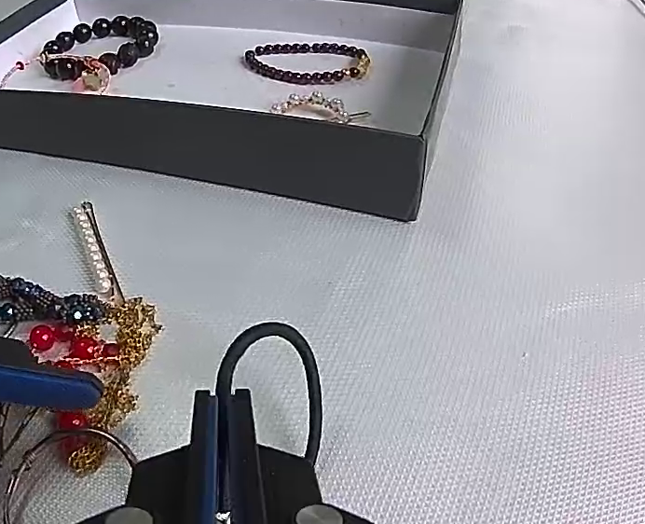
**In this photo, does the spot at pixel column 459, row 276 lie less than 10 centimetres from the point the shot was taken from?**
Nope.

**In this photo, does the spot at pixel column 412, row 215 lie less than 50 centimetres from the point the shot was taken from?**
Yep.

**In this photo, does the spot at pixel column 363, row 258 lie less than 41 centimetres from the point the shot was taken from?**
Yep.

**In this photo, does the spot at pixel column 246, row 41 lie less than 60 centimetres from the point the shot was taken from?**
Yep.

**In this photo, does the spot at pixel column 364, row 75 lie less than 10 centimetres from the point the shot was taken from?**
Nope.

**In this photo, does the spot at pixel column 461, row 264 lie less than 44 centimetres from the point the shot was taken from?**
Yep.

